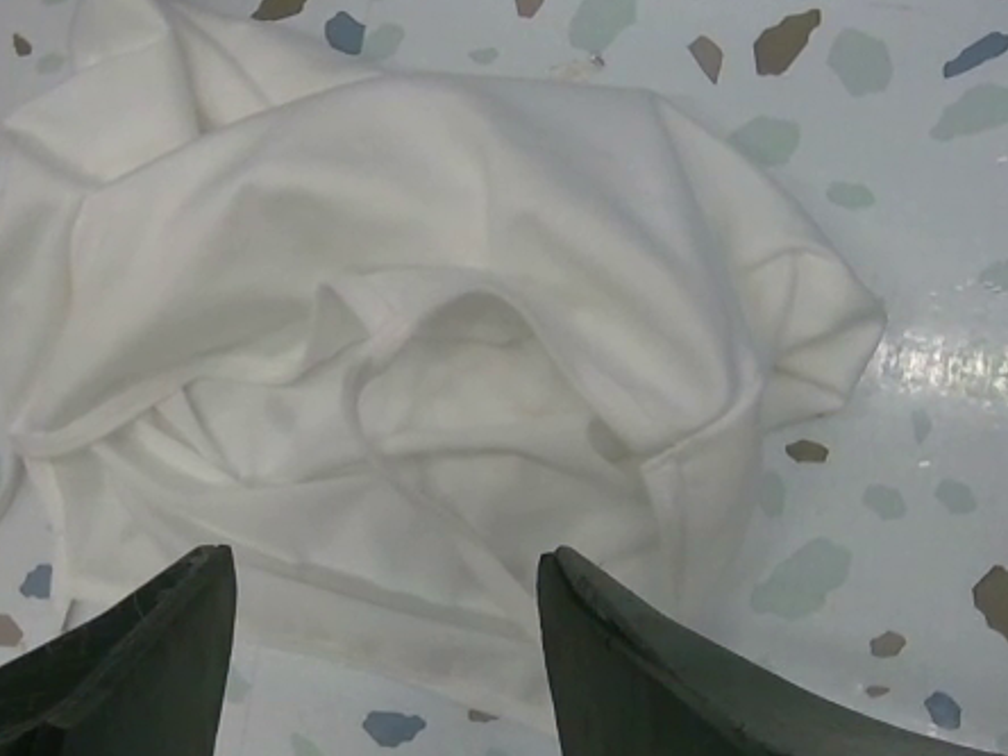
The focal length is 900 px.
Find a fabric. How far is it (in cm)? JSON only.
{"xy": [396, 334], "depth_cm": 22.4}
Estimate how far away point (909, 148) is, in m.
0.230
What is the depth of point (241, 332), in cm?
27.0
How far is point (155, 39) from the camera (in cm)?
25.8
